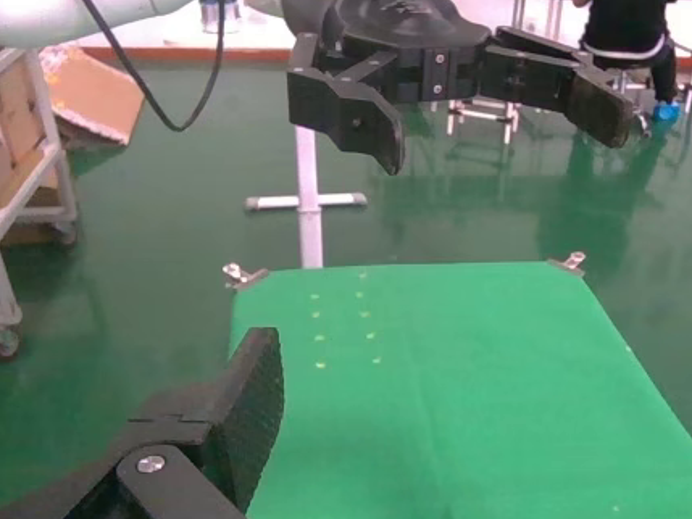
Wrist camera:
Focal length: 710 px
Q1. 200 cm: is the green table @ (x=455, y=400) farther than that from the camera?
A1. No

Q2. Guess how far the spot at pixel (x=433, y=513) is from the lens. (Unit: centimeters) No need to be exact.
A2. About 76 cm.

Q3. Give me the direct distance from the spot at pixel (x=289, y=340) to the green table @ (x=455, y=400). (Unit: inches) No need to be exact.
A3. Around 11 in.

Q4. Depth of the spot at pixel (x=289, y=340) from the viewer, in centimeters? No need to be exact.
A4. Approximately 110 cm.

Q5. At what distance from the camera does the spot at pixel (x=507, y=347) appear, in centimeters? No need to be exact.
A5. Estimated at 102 cm.

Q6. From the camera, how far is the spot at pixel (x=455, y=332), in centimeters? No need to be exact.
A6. Around 107 cm.

